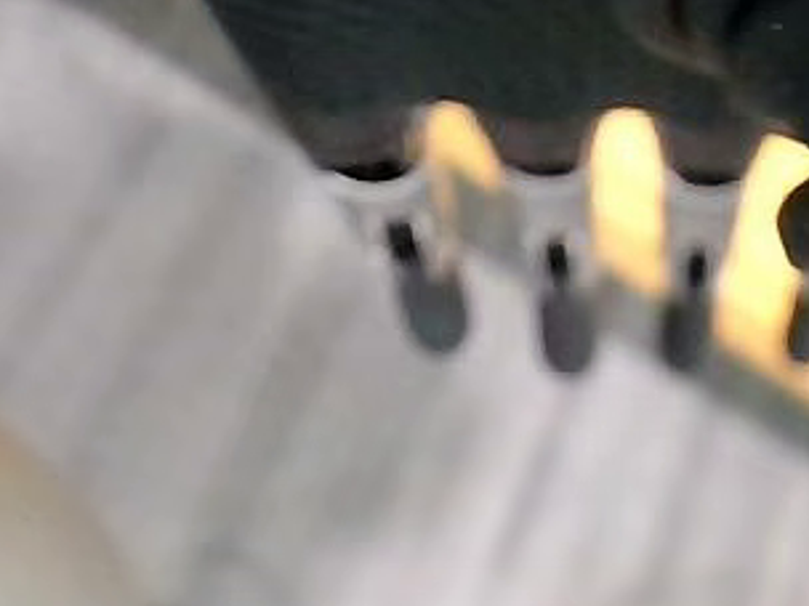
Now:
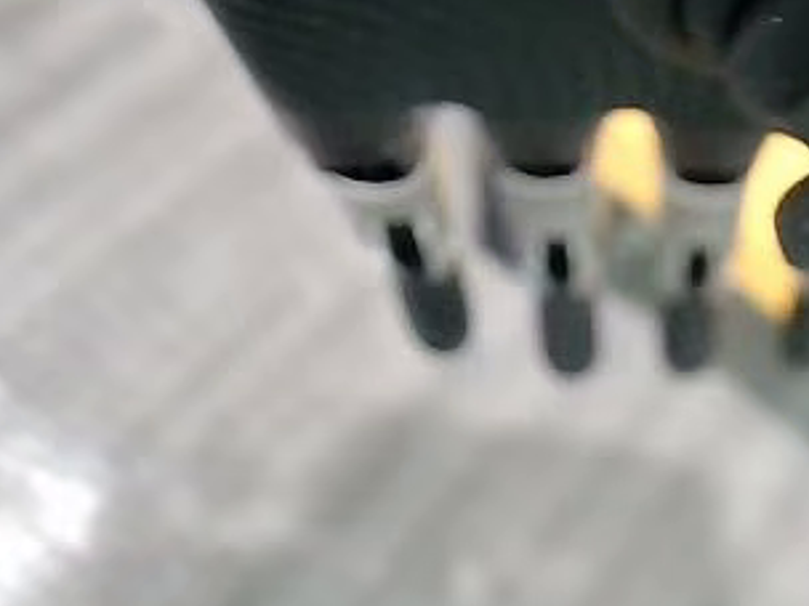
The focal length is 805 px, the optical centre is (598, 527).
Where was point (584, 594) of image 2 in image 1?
[67, 391]
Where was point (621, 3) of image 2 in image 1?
on the gripper
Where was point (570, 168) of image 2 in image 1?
on the gripper
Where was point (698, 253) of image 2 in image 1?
on the gripper
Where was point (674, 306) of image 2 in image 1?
on the gripper
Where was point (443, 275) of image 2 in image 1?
on the gripper
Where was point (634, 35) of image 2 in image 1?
on the gripper
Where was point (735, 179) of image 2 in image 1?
on the gripper
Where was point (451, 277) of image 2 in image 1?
on the gripper
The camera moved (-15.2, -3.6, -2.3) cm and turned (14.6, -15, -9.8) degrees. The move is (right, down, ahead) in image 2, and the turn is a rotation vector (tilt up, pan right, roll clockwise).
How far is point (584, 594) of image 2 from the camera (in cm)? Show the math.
Match in image 1: (67, 391)
Lens distortion: small
With the camera's turn undone = (67, 391) rotated by (-14.6, 15, 9.8) degrees = (346, 542)
Parallax in x = 346 − 584 = -238 px
Pixels from centre = 346 − 598 = -252 px
Depth = (focal length × move right − pixels from centre × move ahead) ÷ parallax = (805 × (-15.2) − (-252) × (-2.3)) ÷ (-238) = (-12236 − 579.6) ÷ (-238) = -12815.6 ÷ (-238) = 53.8 cm
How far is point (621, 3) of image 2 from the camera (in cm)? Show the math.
Match in image 1: it moves with the camera, so can't triangulate
Estimated depth ≈ 7.1 cm
